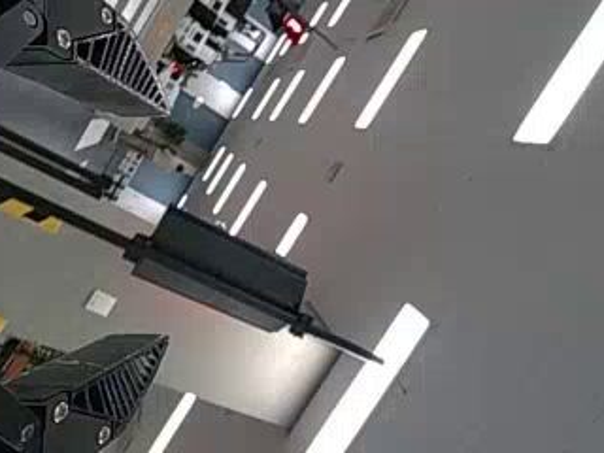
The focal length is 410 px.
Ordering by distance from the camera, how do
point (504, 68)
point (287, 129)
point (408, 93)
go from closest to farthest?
point (504, 68), point (408, 93), point (287, 129)

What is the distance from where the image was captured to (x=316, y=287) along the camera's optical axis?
3.53 m

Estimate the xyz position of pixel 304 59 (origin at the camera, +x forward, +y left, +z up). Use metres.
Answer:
(8.387, -0.062, 3.454)

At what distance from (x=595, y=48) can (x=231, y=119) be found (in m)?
9.09

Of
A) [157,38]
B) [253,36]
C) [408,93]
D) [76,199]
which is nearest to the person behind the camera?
[76,199]

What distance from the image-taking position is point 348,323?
2901 millimetres

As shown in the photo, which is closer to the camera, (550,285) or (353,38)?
(550,285)

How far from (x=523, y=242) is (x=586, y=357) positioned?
0.64 m

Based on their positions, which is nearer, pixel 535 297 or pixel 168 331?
pixel 535 297

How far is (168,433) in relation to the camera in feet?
15.18

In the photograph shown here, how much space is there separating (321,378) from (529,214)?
165.7cm

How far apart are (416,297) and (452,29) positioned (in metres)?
2.69

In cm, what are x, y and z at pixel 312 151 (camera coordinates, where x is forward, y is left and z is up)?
(535.1, -13.9, 98.1)

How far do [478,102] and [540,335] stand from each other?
178.4cm

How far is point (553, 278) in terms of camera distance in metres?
1.79

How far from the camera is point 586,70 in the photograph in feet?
7.15

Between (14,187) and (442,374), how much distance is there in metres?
2.00

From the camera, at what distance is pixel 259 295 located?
1776mm

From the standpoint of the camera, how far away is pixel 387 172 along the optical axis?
11.293 feet

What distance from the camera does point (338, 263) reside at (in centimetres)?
340.1

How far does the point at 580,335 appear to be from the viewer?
1581 mm

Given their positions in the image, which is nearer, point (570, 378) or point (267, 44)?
point (570, 378)

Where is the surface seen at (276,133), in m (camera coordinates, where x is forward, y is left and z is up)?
(7.520, 0.463, 1.723)
